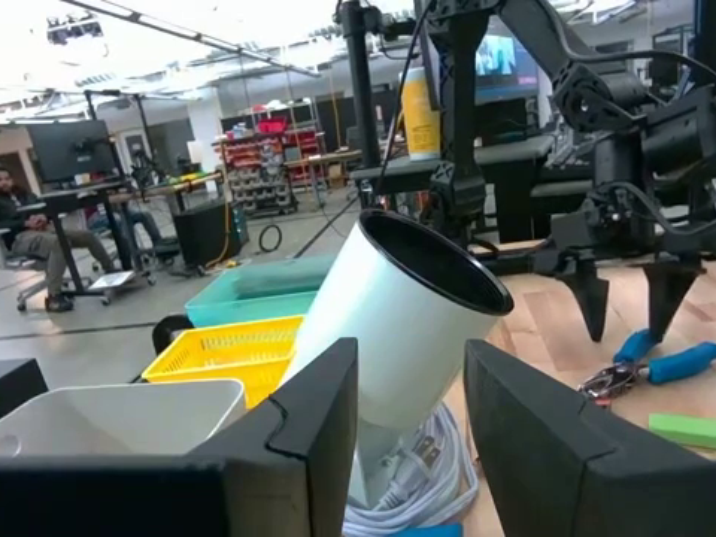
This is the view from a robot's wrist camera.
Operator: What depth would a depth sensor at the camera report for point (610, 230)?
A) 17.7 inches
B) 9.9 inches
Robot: A
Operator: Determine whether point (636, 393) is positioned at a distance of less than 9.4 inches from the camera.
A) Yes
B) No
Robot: B
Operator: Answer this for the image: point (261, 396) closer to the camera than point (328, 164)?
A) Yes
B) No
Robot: A
